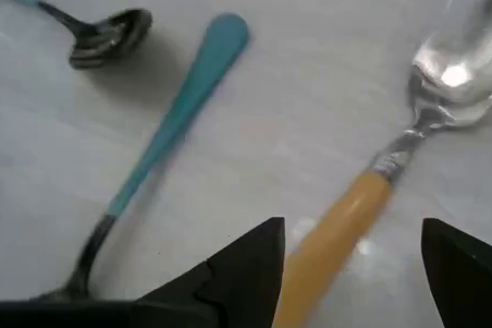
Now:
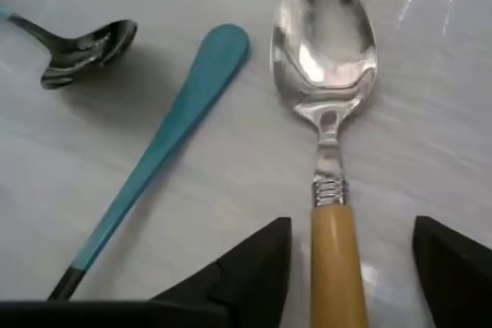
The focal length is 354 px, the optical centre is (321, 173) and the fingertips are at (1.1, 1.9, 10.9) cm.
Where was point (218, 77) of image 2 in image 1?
[218, 65]
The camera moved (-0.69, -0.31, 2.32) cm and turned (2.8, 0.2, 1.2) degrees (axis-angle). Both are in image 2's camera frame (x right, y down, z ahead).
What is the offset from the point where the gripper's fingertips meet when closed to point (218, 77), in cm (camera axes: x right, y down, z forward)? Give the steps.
Match in image 1: (218, 65)
Lens distortion: small
With the camera's turn undone = (218, 65) rotated by (-2.8, -0.2, -1.2) degrees = (216, 86)
Shift in y = 86 - 77 = 9 px, too small to triangulate
Estimated depth ≈ 13.5 cm
Right of the camera = (x - centre x) · depth / focal length = (218 - 321) · 13.5 / 354 = -3.9 cm
Down from the camera = (y - centre y) · depth / focal length = (77 - 173) · 13.5 / 354 = -3.7 cm
From the fingertips = (right, down, depth) - fingertips = (-3.9, -3.7, 13.5) - (1.1, 1.9, 10.9) = (-5.0, -5.6, 2.6) cm
Would the fingertips close on that exact spot? no
